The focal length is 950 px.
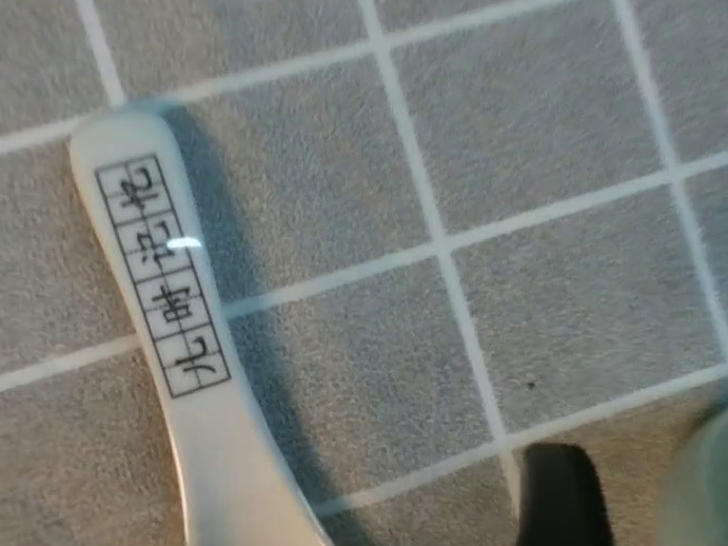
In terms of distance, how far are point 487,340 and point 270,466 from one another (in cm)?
4.5

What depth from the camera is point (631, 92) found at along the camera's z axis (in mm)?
177

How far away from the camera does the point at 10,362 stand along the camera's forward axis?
0.161m

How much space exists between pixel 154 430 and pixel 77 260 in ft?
0.103

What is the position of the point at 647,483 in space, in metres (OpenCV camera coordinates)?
(0.053, 0.039, 0.176)

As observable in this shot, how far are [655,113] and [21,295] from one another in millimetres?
118

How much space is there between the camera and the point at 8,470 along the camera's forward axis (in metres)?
0.161

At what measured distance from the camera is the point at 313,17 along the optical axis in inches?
6.65

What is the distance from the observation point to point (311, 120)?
168mm

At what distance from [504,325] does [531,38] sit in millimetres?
53

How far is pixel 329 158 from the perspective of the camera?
0.553 ft

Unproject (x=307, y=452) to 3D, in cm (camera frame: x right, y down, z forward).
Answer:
(-1.0, 3.1, 16.6)

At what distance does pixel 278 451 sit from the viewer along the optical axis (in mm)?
161

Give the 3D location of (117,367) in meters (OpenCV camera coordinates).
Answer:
(-0.041, 0.016, 0.163)

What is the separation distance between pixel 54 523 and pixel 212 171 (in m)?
0.064

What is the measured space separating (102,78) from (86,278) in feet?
0.111

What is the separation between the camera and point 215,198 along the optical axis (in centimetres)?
16.5

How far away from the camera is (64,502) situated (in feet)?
0.530
